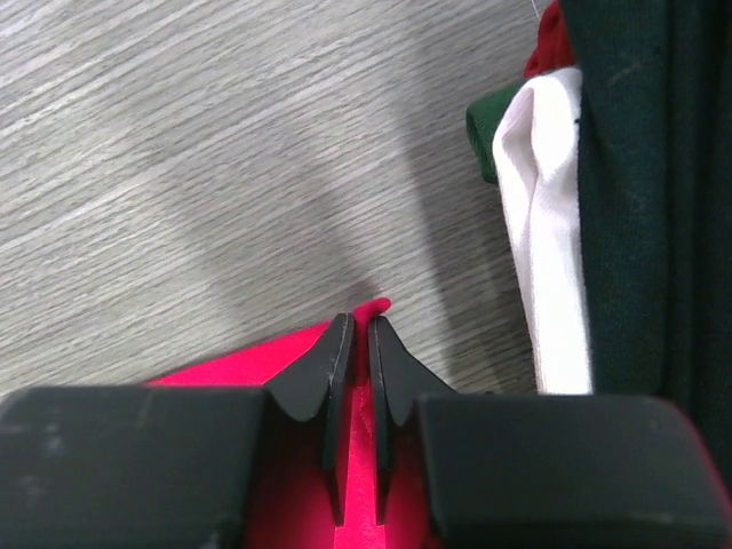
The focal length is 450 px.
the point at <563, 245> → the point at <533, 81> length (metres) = 0.031
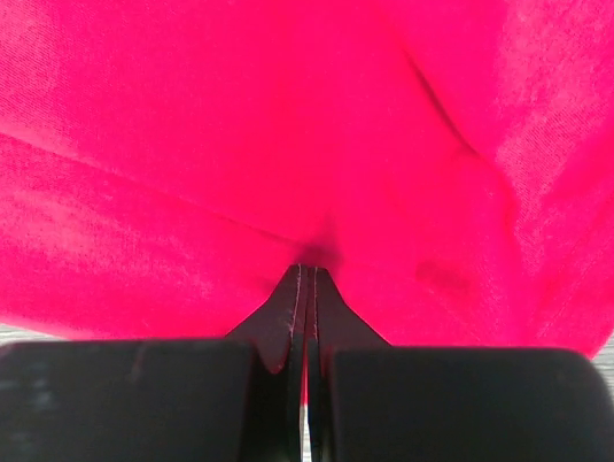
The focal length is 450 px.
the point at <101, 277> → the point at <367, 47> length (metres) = 0.111
